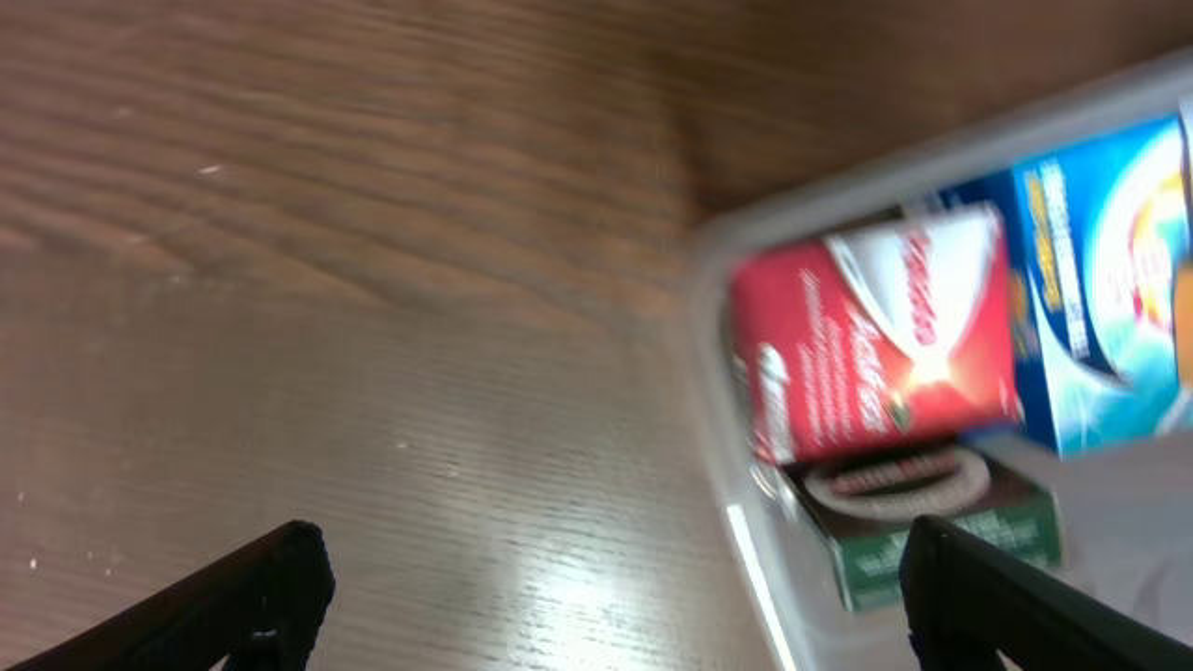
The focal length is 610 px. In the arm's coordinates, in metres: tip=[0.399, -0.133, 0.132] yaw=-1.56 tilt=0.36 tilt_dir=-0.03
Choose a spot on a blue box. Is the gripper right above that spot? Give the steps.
Blue box: pixel (1091, 202)
Going straight down, the gripper lands at: (593, 391)
Gap right in the image ~ 0.160 m
Gap up in the image ~ 0.068 m
Image right, in the arm's axes = (cos(yaw), sin(yaw)) = (cos(-1.56), sin(-1.56)) = (0.011, -1.000)
Image up, in the arm's axes = (-sin(yaw), cos(yaw)) = (1.000, 0.011)
Move = gap right * image right + gap up * image up = 0.160 * (0.011, -1.000) + 0.068 * (1.000, 0.011) = (0.070, -0.159) m
New position = tip + move = (0.399, -0.133) + (0.070, -0.159) = (0.469, -0.292) m
Length of the move = sqrt(0.070**2 + (-0.159)**2) = 0.174 m
Lined up (within 0.02 m)? 0.174 >= 0.02, so no
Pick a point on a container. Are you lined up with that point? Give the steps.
Container: pixel (1124, 492)
Going straight down, the gripper lands at: (593, 391)
Gap right in the image ~ 0.207 m
Gap up in the image ~ -0.038 m
Image right, in the arm's axes = (cos(yaw), sin(yaw)) = (cos(-1.56), sin(-1.56)) = (0.011, -1.000)
Image up, in the arm's axes = (-sin(yaw), cos(yaw)) = (1.000, 0.011)
Move = gap right * image right + gap up * image up = 0.207 * (0.011, -1.000) + (-0.038) * (1.000, 0.011) = (-0.036, -0.207) m
New position = tip + move = (0.399, -0.133) + (-0.036, -0.207) = (0.363, -0.340) m
Length of the move = sqrt((-0.036)**2 + (-0.207)**2) = 0.210 m
Lined up (within 0.02 m)? 0.210 >= 0.02, so no
